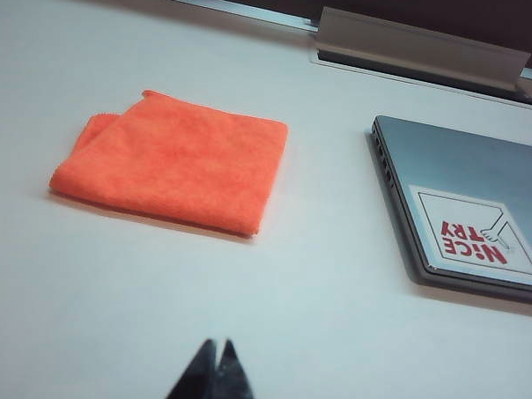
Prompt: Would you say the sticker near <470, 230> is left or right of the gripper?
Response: right

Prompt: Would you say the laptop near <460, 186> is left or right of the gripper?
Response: right

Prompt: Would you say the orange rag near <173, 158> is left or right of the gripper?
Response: left

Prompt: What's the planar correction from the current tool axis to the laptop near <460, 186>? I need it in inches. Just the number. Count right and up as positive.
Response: 8, -4

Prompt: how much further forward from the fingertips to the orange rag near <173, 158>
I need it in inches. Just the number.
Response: 9

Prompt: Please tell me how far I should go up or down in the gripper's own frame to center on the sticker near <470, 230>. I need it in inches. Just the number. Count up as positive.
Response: -4

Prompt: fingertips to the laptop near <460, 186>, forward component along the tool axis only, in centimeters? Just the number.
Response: 27

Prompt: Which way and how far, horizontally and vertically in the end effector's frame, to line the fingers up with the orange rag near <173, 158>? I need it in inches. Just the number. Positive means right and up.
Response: -2, -2

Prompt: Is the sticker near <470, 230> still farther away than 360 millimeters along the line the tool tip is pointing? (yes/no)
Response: No.

